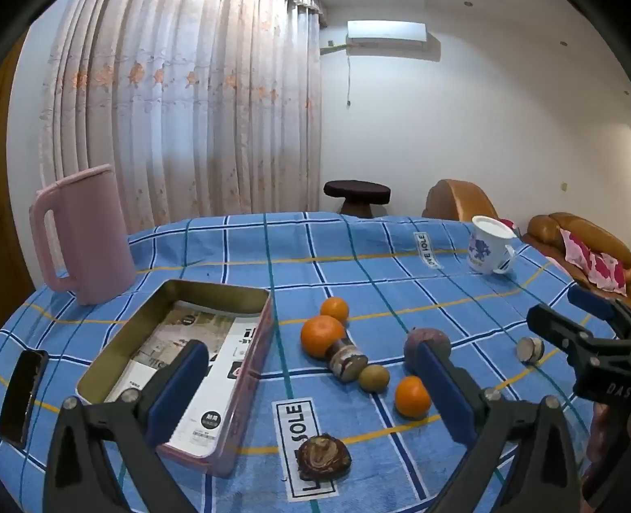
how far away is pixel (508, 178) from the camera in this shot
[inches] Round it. ~76 in
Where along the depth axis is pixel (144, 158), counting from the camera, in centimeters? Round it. ~82 cm
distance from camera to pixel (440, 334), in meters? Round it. ~0.22 m
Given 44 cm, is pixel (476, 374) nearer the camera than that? Yes
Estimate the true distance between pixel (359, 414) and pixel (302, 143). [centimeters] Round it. ~226 cm
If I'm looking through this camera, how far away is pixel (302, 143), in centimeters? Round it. ~211 cm
